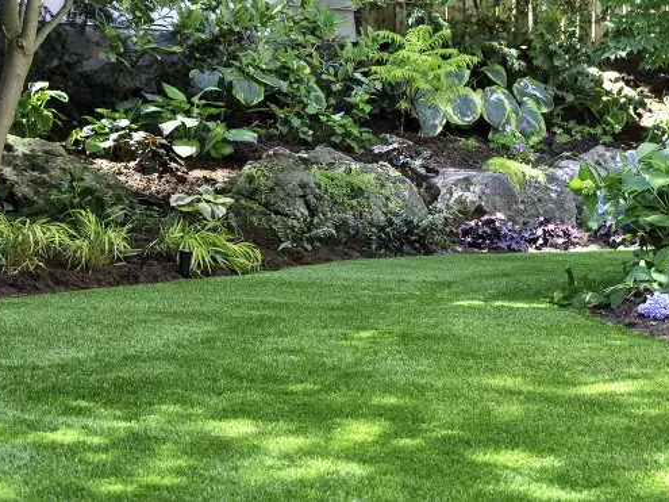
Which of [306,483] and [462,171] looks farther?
[462,171]

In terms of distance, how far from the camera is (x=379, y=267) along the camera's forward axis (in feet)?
23.5

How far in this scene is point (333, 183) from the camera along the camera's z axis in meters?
8.81

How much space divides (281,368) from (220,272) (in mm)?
3212

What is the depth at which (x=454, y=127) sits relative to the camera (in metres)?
11.9

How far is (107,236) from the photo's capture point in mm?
6702

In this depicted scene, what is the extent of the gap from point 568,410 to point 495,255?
5.28 meters

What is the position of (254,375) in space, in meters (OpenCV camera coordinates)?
(-0.31, 0.48, 3.66)

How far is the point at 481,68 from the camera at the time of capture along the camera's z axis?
486 inches

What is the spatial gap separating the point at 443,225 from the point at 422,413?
6264mm

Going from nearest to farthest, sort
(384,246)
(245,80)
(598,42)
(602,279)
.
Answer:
(602,279), (384,246), (245,80), (598,42)

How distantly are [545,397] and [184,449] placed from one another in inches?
51.1

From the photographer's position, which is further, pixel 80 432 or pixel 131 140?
pixel 131 140

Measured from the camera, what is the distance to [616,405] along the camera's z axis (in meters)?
3.20

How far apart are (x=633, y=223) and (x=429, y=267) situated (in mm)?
2351

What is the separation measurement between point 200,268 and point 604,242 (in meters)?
4.45

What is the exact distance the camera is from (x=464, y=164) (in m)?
10.7

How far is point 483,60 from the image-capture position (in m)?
12.6

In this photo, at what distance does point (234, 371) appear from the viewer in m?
3.73

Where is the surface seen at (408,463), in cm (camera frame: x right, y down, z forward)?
(21, 59, 263)

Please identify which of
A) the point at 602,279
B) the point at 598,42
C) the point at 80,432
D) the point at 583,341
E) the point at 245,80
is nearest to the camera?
the point at 80,432

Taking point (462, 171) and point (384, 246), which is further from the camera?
point (462, 171)

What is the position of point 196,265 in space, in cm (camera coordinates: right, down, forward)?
(-99, 11, 680)
